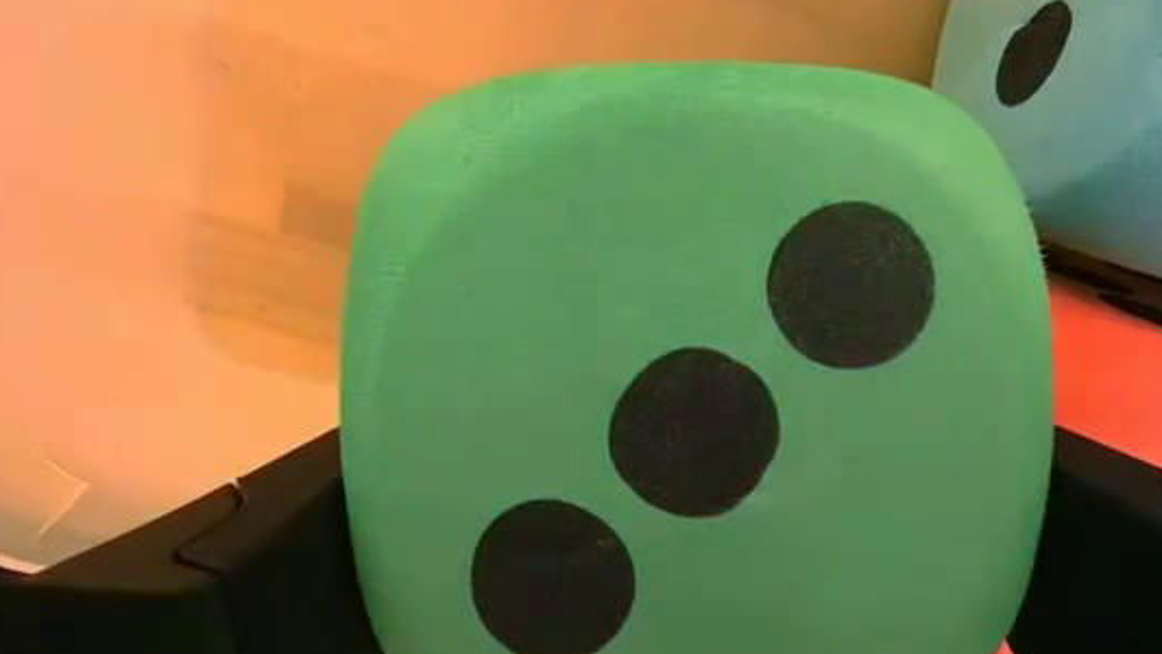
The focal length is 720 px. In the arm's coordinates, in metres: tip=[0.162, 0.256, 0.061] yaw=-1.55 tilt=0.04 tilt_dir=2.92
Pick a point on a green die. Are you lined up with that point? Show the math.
Green die: pixel (698, 362)
Going straight down, the gripper lands at: (698, 428)
Error right in the picture ≈ -0.003 m
Error up in the picture ≈ 0.027 m
Picture right, in the arm's axes = (cos(yaw), sin(yaw)) = (cos(-1.55), sin(-1.55)) = (0.021, -1.000)
Picture up, in the arm's axes = (-sin(yaw), cos(yaw)) = (1.000, 0.021)
Move = error right × picture right + error up × picture up = -0.003 × (0.021, -1.000) + 0.027 × (1.000, 0.021) = (0.027, 0.004) m
New position = tip + move = (0.162, 0.256) + (0.027, 0.004) = (0.189, 0.260) m
Length of the move = √(0.027² + 0.004²) = 0.027 m
Lined up (within 0.02 m)? 0.027 ≥ 0.02, so no
